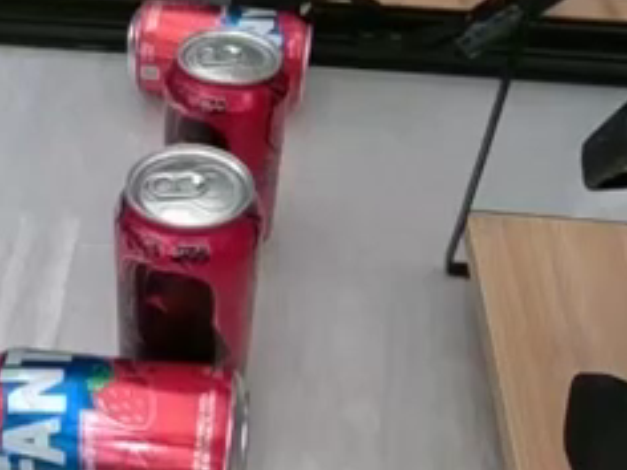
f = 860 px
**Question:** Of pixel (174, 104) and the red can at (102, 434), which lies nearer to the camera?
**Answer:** The red can at (102, 434).

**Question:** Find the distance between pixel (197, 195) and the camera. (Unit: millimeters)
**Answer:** 357 mm.

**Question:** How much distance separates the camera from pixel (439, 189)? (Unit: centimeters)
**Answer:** 57.6 cm.

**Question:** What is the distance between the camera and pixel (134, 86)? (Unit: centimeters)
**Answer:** 62.4 cm.

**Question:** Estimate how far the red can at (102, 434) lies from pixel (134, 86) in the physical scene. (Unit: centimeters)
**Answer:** 34.6 cm.

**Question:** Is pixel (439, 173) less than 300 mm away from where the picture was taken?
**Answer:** No.

